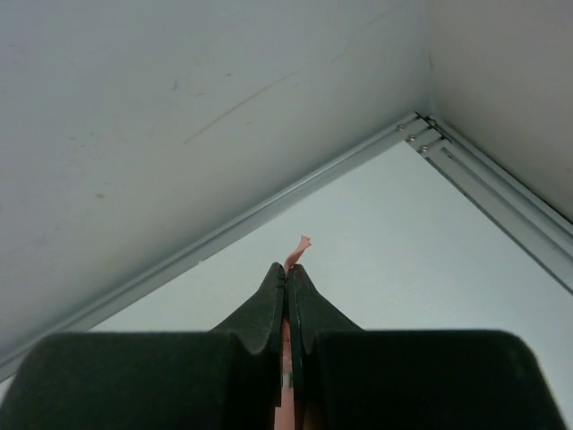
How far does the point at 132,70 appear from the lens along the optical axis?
1.189 ft

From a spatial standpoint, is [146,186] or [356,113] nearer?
[146,186]

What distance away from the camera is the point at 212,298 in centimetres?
48.6

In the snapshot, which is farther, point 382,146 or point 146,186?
point 382,146

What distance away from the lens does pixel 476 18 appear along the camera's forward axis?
15.31 inches

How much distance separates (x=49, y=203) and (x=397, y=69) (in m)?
0.499

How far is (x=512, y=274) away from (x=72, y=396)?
1.431 feet

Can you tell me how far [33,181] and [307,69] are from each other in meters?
0.352

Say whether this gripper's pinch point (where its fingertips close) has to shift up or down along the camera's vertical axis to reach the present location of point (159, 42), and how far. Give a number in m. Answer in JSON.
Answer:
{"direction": "up", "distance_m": 0.201}

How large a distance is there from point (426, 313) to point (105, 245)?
0.436 meters

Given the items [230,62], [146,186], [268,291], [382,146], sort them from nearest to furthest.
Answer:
[268,291] < [230,62] < [146,186] < [382,146]

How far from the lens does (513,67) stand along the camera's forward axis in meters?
0.384

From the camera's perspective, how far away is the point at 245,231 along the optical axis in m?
0.536

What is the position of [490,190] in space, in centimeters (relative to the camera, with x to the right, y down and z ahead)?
(25.3, -3.4, 44.4)

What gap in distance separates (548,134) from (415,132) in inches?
6.80

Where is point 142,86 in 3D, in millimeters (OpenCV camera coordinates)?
(-160, -142, 378)

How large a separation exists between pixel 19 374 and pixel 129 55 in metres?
0.390

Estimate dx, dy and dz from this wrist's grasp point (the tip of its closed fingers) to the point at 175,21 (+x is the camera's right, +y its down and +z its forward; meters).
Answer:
(-0.113, -0.219, 0.200)

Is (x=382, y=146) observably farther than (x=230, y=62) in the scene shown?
Yes

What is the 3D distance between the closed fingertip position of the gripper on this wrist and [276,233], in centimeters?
35.9

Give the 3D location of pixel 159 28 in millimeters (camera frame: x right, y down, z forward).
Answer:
(-130, -188, 346)

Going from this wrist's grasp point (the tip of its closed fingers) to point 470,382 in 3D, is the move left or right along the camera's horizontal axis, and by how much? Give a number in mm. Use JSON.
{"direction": "right", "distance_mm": 18}

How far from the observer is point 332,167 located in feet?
1.766

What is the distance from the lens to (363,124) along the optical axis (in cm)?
55.5

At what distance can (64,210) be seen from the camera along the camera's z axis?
1.440 ft

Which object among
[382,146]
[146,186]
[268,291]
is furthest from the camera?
[382,146]

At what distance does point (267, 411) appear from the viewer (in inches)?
2.39
